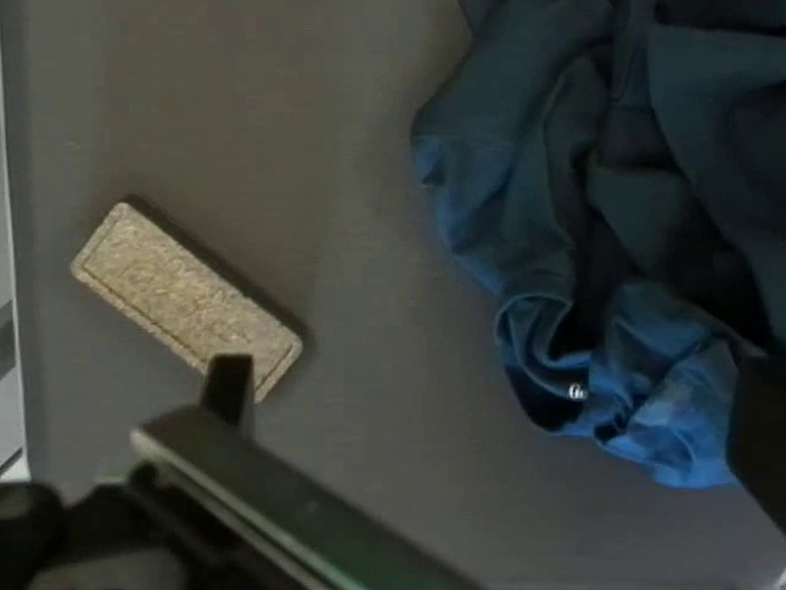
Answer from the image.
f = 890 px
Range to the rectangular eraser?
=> About 488 mm.
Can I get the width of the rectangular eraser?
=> About 55 mm.
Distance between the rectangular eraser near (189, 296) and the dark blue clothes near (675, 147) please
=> About 259 mm.
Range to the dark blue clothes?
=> About 417 mm.
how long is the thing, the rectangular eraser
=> About 130 mm.
